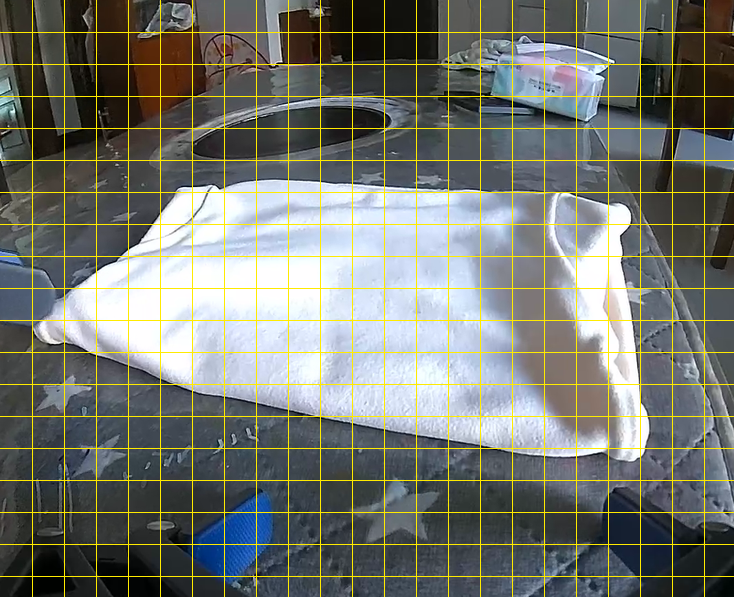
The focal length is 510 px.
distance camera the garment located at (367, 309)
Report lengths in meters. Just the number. 0.21
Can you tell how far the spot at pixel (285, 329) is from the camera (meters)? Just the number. 0.20
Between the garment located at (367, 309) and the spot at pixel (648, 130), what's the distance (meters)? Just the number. 3.65
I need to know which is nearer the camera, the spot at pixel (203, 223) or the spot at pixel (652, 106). spot at pixel (203, 223)
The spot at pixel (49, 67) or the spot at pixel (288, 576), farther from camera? spot at pixel (49, 67)
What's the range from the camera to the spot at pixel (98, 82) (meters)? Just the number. 3.34
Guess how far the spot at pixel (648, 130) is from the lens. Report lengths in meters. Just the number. 3.06
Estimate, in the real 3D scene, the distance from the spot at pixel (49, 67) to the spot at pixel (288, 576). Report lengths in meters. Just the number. 5.27
